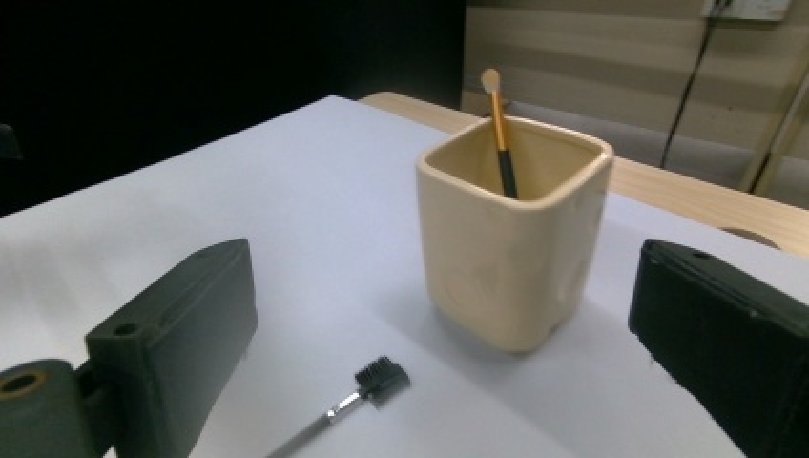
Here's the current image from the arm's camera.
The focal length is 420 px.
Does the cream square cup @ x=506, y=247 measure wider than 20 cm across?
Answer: No
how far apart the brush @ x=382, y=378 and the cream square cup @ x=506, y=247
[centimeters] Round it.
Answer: ~11 cm
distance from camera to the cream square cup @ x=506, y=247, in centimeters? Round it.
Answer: ~19 cm
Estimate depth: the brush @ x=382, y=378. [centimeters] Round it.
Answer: ~24 cm
